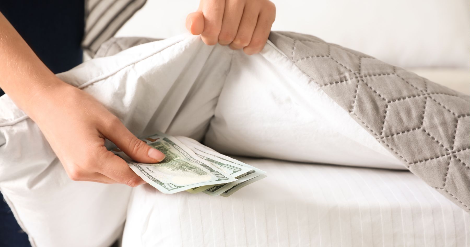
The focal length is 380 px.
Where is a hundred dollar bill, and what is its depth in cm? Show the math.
Position in the image: (175, 166)
Endpoints: (112, 150), (235, 179)
Apparent size = √((235 − 112)² + (179 − 150)²) = 126 px
Actual size ≈ 13.3 cm
Distance from the camera = focal length × actual size / apparent size = 380 × 13.3 / 126 = 40.1 cm
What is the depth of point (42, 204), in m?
0.43
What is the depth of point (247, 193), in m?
0.40
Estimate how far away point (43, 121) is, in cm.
40.4
